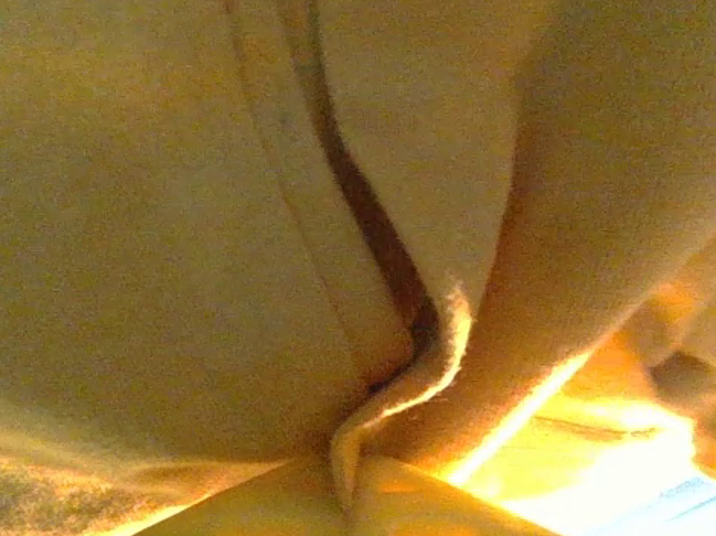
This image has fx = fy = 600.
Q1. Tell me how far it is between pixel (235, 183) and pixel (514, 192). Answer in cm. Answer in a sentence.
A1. The real-world distance between pixel (235, 183) and pixel (514, 192) is approximately 3.8 cm.

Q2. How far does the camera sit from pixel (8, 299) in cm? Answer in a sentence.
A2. From the look of it, pixel (8, 299) is 6.2 cm from the camera.

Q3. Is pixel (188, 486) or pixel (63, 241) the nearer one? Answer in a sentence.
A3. When pixel (188, 486) and pixel (63, 241) are compared by distance to the camera, the closer is pixel (63, 241).

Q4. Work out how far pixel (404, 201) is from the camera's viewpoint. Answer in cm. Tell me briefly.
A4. From the lens, pixel (404, 201) is about 7.1 cm away.

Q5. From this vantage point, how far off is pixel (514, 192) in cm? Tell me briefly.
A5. The depth of pixel (514, 192) is 8.0 cm.

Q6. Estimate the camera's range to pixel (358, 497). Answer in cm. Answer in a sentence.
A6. In this image, the depth of pixel (358, 497) is roughly 7.5 cm.

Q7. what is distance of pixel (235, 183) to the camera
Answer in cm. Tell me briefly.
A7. The range from the camera to pixel (235, 183) is 6.6 cm.

